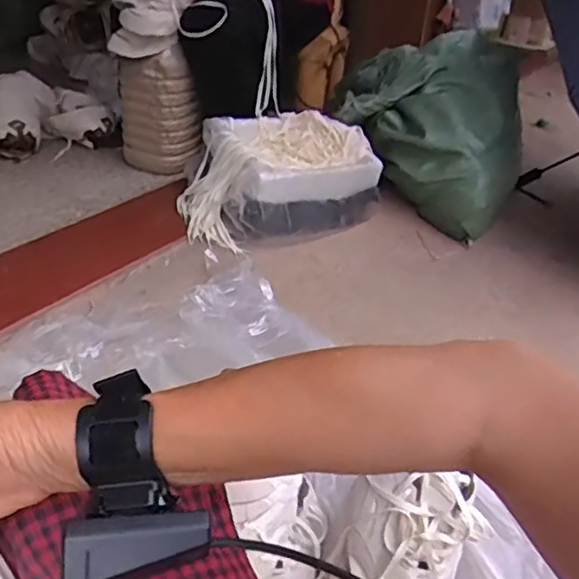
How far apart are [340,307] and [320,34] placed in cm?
70.5

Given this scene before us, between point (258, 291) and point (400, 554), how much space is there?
0.597 m

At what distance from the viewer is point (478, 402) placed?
0.897 feet

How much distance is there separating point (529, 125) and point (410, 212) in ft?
3.340

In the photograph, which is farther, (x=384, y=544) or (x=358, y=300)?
(x=358, y=300)

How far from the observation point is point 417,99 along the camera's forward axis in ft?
4.541

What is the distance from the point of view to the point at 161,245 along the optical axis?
1274 mm

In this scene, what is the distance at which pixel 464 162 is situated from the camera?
136.3cm

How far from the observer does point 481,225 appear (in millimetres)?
1413

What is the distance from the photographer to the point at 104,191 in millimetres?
1416

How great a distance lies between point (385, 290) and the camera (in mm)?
1280

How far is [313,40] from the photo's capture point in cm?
147.9

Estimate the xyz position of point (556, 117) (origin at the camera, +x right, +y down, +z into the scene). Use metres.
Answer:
(0.865, -0.559, 1.980)

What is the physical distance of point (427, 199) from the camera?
1456 millimetres

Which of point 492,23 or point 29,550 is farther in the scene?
point 492,23

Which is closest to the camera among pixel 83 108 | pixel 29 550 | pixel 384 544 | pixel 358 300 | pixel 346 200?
pixel 29 550

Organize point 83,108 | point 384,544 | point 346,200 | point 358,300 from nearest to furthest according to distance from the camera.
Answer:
point 384,544 < point 358,300 < point 346,200 < point 83,108

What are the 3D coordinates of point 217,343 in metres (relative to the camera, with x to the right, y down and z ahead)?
(-0.125, 0.094, 1.083)

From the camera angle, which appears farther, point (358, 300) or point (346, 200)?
point (346, 200)

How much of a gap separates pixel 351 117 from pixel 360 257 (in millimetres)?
343

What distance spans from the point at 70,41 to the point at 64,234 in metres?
1.177

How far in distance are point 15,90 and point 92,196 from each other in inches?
16.72

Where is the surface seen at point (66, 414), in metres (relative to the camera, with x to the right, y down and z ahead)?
(-0.107, 0.060, 0.302)
